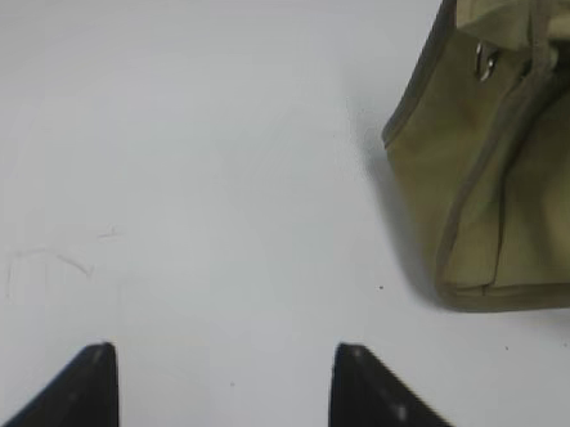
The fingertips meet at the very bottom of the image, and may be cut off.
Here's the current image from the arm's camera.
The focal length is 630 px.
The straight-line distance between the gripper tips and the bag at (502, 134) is 272 mm.
